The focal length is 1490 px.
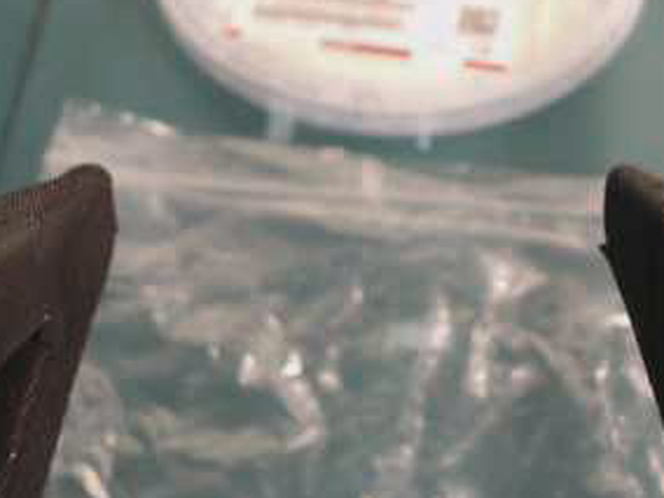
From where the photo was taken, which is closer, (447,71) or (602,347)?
(602,347)

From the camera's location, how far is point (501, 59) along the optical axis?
46.9 centimetres

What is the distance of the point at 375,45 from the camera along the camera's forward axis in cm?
47.4

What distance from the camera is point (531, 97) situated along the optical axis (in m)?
0.463

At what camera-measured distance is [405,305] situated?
16.56 inches

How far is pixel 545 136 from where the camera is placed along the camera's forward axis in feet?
1.501

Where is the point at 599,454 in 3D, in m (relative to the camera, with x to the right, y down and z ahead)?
(0.070, 0.054, 0.392)

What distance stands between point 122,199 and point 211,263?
0.116 feet

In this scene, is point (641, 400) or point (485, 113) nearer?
point (641, 400)

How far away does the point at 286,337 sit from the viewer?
1.363ft

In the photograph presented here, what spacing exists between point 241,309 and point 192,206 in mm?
40

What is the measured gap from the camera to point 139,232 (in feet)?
1.432

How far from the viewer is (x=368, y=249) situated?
0.433m

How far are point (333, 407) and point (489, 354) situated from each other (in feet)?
0.150

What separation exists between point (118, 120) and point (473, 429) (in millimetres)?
151

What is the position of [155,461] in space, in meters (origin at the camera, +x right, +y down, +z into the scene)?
(-0.046, 0.055, 0.394)

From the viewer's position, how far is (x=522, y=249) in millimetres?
431

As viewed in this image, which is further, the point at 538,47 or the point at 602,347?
the point at 538,47

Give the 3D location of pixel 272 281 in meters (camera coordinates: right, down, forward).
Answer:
(-0.017, 0.009, 0.426)

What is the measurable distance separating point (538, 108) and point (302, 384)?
0.123m

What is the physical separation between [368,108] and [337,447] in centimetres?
11.5
